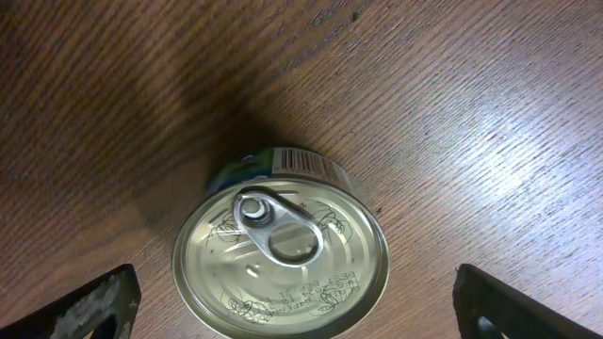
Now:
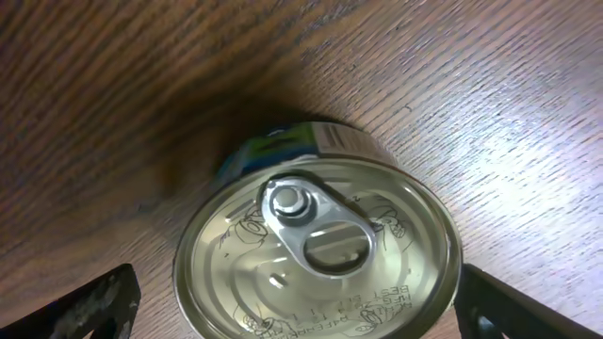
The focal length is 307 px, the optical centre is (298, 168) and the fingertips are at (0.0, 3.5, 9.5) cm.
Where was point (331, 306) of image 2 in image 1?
[296, 290]
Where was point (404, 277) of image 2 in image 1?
[350, 265]
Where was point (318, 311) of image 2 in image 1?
[287, 294]
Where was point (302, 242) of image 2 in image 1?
[266, 239]
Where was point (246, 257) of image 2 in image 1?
[226, 252]
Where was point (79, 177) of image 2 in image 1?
[100, 197]
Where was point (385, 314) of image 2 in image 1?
[340, 296]
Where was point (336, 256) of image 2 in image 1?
[295, 249]
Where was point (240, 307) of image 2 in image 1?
[225, 292]
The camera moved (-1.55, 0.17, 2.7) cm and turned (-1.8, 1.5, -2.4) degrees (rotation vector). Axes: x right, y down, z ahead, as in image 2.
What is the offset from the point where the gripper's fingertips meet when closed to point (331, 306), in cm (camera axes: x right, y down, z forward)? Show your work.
Same point in image 1: (296, 290)
Lens distortion: small
Corrected for the turn = (296, 290) rotated by (1.8, -1.5, 2.4) degrees = (283, 279)
Disparity in x = 283 - 331 = -48 px
Pixels from centre = 283 - 298 = -15 px
Depth = (focal length * move right - pixels from centre * move ahead) / disparity = (307 * (-1.55) - (-15) * 2.7) / (-48) = (-475.85 - (-40.5)) / (-48) = -435.35 / (-48) = 9.1 cm
Right of the camera = (x - centre x) * depth / focal length = (331 - 298) * 9.1 / 307 = 1.0 cm
Down from the camera = (y - centre y) * depth / focal length = (306 - 168) * 9.1 / 307 = 4.1 cm
From the fingertips = (right, down, depth) - fingertips = (1.0, 4.1, 9.1) - (0.0, 3.5, 9.5) = (1.0, 0.6, -0.4) cm
Between the fingers? yes
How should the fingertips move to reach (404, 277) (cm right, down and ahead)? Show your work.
Same point in image 1: (350, 265)
Lens distortion: small
Corrected for the turn = (350, 265) rotated by (1.8, -1.5, 2.4) degrees = (337, 256)
Disparity in x = 337 - 404 = -67 px
Pixels from centre = 337 - 298 = 39 px
Depth = (focal length * move right - pixels from centre * move ahead) / disparity = (307 * (-1.55) - 39 * 2.7) / (-67) = (-475.85 - 105.3) / (-67) = -581.15 / (-67) = 8.7 cm
Right of the camera = (x - centre x) * depth / focal length = (404 - 298) * 8.7 / 307 = 3.0 cm
Down from the camera = (y - centre y) * depth / focal length = (277 - 168) * 8.7 / 307 = 3.1 cm
From the fingertips = (right, down, depth) - fingertips = (3.0, 3.1, 8.7) - (0.0, 3.5, 9.5) = (3.0, -0.4, -0.8) cm
Between the fingers? maybe
